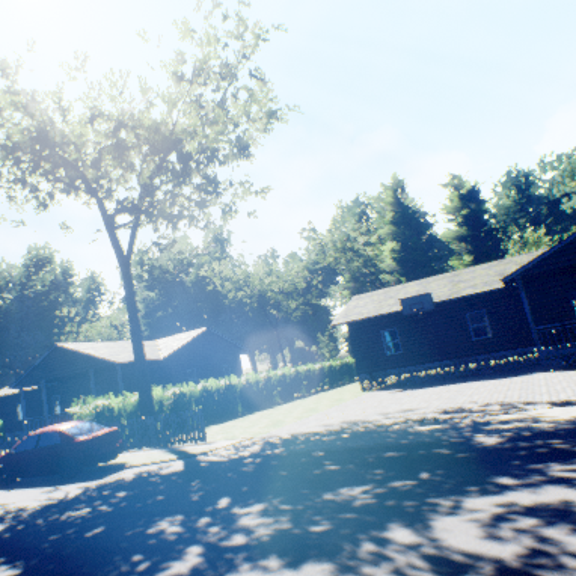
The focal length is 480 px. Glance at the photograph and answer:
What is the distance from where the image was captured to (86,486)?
1243cm

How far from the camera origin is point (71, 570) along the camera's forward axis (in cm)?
607

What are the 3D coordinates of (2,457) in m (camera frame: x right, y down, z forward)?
(-9.75, 5.80, 15.31)

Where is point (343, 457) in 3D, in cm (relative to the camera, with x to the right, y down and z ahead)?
(113, 373, 1084)

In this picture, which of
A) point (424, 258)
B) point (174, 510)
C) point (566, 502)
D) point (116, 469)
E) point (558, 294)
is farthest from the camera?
point (424, 258)

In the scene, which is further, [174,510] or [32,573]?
[174,510]

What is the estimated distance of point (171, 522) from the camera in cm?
767

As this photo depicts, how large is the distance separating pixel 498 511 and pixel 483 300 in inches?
976

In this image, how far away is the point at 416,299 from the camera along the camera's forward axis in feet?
95.9

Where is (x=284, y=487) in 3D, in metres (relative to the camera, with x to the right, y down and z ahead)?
(-0.12, 3.65, 8.88)

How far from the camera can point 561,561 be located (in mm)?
4626

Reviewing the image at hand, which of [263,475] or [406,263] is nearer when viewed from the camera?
[263,475]

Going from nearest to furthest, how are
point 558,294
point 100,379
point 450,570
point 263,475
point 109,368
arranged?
point 450,570 < point 263,475 < point 558,294 < point 109,368 < point 100,379

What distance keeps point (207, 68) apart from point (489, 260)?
51.0m

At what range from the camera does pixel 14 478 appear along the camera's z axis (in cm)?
1515

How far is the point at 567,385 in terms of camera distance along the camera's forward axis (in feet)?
57.3

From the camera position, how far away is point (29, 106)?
777 inches

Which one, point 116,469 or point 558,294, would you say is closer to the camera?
point 116,469

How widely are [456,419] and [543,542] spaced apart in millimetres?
8797

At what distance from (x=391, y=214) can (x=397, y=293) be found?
33.1 metres

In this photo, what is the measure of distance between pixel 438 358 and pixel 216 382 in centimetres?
1333

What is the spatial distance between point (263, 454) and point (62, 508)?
5137 mm

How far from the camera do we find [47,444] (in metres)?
14.8
